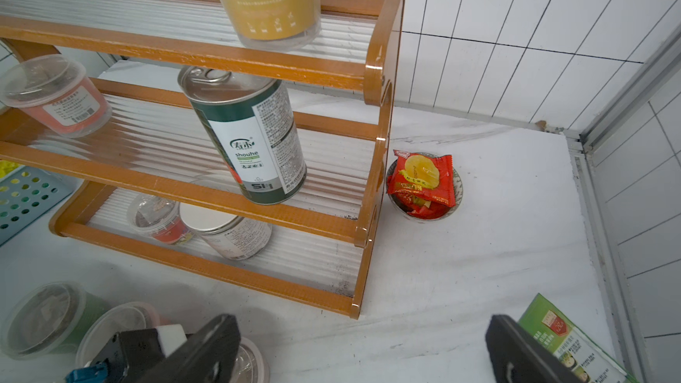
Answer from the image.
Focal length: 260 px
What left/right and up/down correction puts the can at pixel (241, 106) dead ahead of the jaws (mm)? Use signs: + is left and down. (89, -48)
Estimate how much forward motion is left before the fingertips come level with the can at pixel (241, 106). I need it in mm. 127
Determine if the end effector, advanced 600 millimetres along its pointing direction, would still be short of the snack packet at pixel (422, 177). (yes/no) No
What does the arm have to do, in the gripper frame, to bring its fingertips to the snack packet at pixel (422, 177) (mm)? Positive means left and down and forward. (-91, 91, 305)
